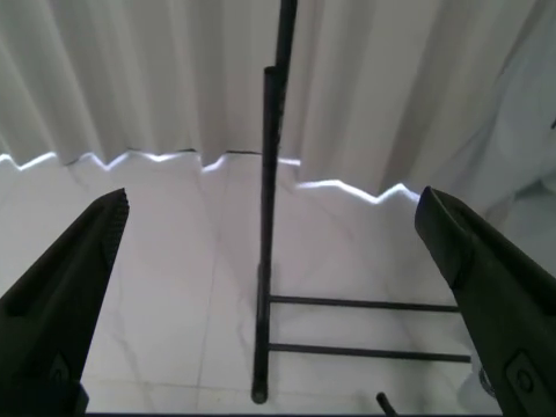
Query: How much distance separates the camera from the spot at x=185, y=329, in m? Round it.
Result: Somewhere near 1.01m.
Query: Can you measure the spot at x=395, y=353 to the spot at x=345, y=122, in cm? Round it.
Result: I'd say 74cm.
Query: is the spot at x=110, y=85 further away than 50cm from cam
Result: Yes
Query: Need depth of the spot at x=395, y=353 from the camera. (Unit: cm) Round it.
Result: Somewhere near 102cm.
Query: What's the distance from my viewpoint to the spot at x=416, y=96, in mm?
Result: It's 1234mm away.
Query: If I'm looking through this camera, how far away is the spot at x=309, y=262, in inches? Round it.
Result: Depth: 47in.
